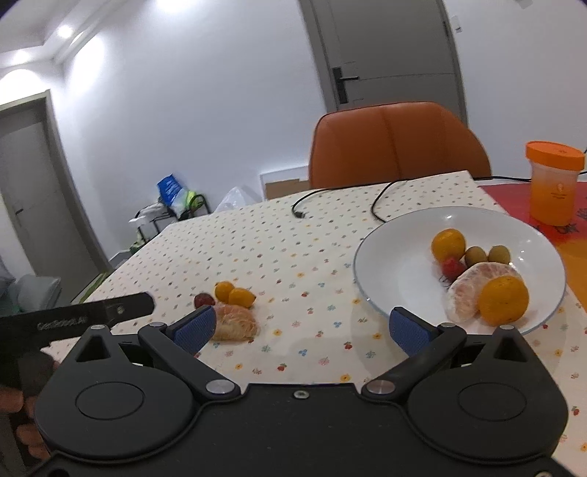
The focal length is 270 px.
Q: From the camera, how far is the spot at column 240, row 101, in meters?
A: 1.568 meters
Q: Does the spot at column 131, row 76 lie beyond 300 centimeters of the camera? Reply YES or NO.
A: NO
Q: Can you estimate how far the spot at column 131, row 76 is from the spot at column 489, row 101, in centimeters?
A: 241.4 centimeters
